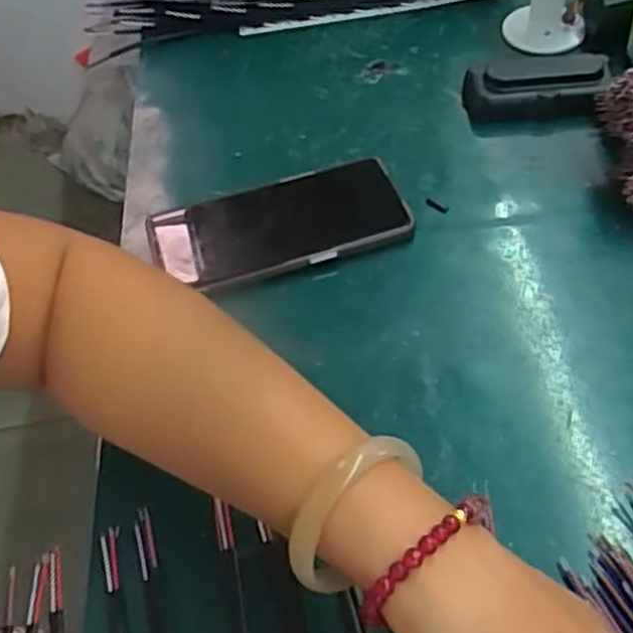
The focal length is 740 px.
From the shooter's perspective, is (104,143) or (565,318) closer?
(565,318)

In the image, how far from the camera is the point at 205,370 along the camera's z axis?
0.284 m

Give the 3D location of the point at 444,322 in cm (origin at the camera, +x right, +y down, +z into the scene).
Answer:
(7.4, 0.3, 42.3)

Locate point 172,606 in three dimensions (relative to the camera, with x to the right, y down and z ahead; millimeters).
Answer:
(-65, 132, 345)

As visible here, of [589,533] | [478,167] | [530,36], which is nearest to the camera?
[589,533]

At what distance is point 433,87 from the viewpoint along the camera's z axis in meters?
0.554

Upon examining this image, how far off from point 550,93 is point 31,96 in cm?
136.1

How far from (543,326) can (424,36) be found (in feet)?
0.988

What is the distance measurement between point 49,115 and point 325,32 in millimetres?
1160

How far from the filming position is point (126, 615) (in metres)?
0.344

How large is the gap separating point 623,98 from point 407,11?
251 millimetres

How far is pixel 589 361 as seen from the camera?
39.8 centimetres

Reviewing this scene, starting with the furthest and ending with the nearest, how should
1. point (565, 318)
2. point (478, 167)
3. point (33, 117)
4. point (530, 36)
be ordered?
point (33, 117) → point (530, 36) → point (478, 167) → point (565, 318)

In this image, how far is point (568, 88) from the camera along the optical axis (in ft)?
1.658

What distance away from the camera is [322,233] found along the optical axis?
45.8 cm

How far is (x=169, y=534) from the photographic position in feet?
1.173

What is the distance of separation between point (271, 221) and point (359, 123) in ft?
0.383

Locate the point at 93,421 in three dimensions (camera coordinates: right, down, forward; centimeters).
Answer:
(-9.9, 4.6, 33.4)

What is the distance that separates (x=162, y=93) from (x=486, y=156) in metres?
0.266

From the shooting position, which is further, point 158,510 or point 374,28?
point 374,28

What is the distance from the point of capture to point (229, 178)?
516 mm

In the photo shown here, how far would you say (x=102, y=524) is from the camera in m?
0.365

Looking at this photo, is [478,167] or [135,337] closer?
[135,337]
